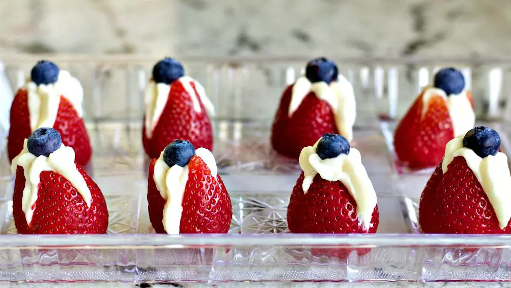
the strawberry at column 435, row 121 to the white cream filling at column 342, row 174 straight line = 98 mm
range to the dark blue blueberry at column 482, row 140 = 476 mm
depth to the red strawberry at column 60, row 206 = 478 mm
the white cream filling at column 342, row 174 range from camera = 475 mm
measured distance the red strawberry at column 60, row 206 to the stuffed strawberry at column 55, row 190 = 7 mm
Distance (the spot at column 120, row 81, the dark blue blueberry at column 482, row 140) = 240 mm
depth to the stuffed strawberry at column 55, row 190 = 477 mm
